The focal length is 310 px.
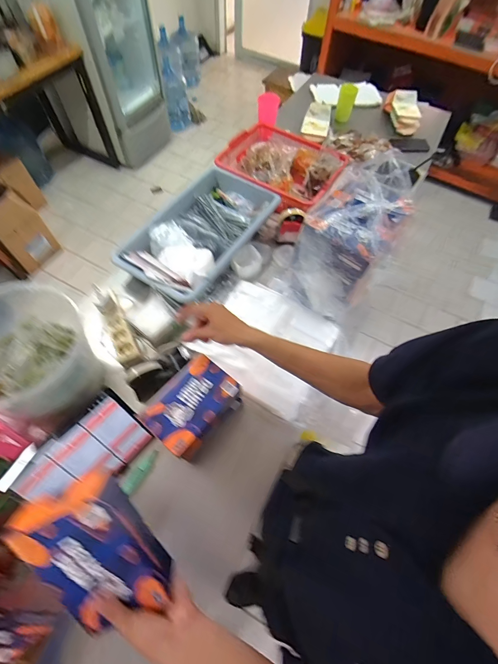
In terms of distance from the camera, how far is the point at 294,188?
3.699ft

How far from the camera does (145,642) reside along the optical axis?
1.193 ft

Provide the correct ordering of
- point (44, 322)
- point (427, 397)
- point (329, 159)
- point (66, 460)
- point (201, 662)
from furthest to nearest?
point (329, 159) → point (44, 322) → point (66, 460) → point (201, 662) → point (427, 397)

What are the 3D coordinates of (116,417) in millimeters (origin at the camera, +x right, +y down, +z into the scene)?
(-286, 185, 679)

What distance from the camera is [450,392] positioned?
280mm

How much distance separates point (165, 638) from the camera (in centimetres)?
36.9

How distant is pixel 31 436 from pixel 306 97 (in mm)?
1941

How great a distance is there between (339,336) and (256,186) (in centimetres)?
57.7

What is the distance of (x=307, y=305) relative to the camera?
0.885 m

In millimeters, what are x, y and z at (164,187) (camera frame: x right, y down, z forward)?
(-701, -1191, 2594)

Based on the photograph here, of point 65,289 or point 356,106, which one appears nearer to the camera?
point 356,106

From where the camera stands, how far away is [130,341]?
0.817 meters

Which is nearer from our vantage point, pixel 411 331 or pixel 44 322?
pixel 44 322

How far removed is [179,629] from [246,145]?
1.426 m

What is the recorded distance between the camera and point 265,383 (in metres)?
0.772

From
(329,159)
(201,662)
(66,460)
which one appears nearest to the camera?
(201,662)

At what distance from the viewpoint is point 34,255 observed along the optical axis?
199.3 cm

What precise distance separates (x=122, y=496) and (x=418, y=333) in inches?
77.53

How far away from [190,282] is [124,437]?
1.361 feet

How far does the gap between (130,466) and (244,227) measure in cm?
74.2

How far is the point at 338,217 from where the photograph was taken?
70.8 cm

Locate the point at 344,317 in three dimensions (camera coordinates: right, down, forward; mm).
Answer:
(263, -41, 866)
